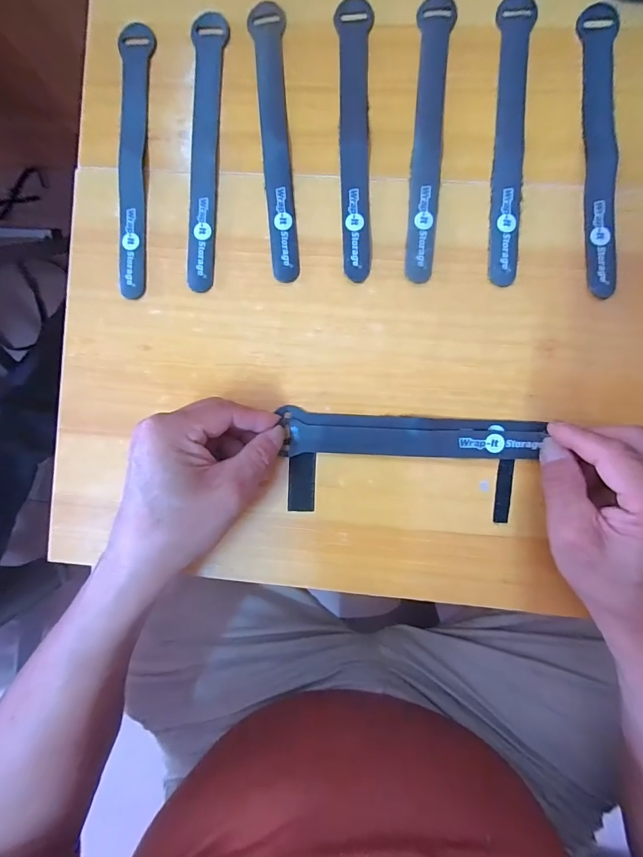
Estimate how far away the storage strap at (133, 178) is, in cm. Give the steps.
Opposite edges: (136, 23), (136, 299)
Actual span ~ 20.4 cm
Span in pixels = 299 - 23 = 276 px
Focal length ~ 390 px
Distance from the camera = focal length * actual span / span in pixels = 390 * 20.4 / 276 = 28.8 cm
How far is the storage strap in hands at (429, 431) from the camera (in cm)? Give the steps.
Opposite edges: (288, 431), (547, 434)
Actual span ~ 18.3 cm
Span in pixels = sqrt((547 - 288)**2 + (434 - 431)**2) = 259 px
Distance from the camera = focal length * actual span / span in pixels = 390 * 18.3 / 259 = 27.6 cm
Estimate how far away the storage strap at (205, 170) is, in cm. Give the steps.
Opposite edges: (210, 12), (207, 291)
Actual span ~ 20.5 cm
Span in pixels = sqrt((210 - 207)**2 + (291 - 12)**2) = 279 px
Distance from the camera = focal length * actual span / span in pixels = 390 * 20.5 / 279 = 28.7 cm
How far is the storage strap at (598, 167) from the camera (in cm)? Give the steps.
Opposite edges: (598, 3), (598, 298)
Actual span ~ 20.1 cm
Span in pixels = 298 - 3 = 295 px
Distance from the camera = focal length * actual span / span in pixels = 390 * 20.1 / 295 = 26.6 cm
